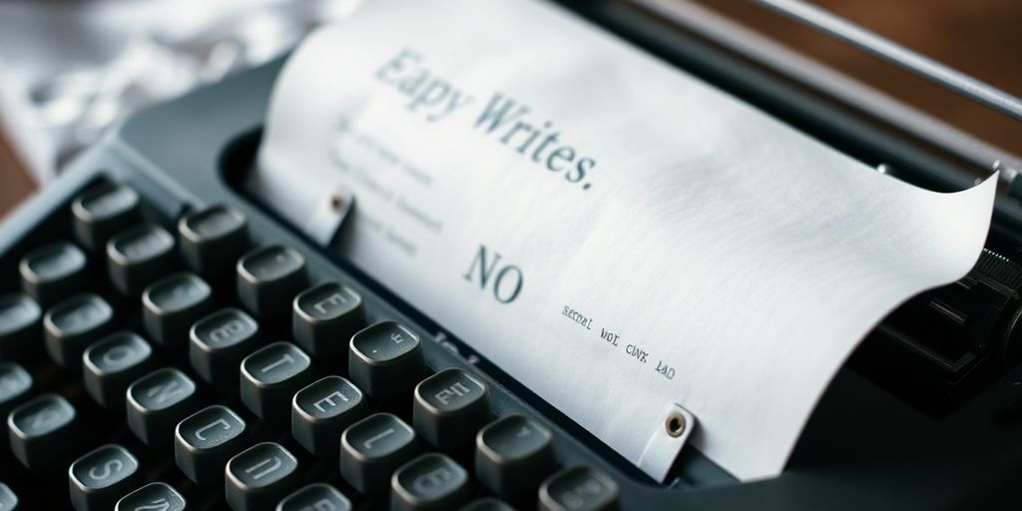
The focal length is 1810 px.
Grasp planning: width of the dark grey key at 514,458? Tell me briefly.
The real width of the dark grey key at 514,458 is roughly 0.5 inches.

